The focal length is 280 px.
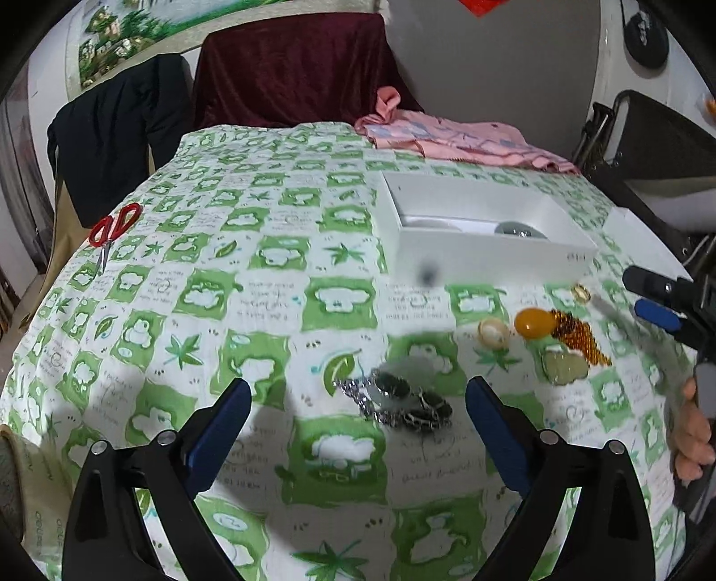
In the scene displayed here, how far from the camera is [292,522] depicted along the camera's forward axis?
87 millimetres

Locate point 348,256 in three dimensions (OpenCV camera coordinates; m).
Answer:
(-0.008, -0.036, 0.202)

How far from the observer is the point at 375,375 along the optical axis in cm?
13.7

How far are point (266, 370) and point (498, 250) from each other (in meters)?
0.162

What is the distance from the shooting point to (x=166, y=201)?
277 mm

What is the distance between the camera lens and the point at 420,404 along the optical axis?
0.413 ft

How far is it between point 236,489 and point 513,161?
56.9cm

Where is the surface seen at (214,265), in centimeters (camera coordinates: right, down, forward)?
(-11.2, -3.0, 19.0)

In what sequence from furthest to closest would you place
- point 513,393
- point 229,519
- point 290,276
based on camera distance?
point 290,276, point 513,393, point 229,519

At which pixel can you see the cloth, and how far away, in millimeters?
(269, 268), 189 millimeters

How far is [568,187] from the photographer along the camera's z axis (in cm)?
39.2

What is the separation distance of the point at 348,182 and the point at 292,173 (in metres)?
0.077

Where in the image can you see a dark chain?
(403, 400)

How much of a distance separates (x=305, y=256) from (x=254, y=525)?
0.176m

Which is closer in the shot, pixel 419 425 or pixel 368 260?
pixel 419 425

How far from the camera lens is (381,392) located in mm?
129

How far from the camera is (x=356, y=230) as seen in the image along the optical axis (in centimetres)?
22.5

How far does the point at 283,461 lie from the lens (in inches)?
4.19

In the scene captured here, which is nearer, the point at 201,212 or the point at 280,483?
the point at 280,483
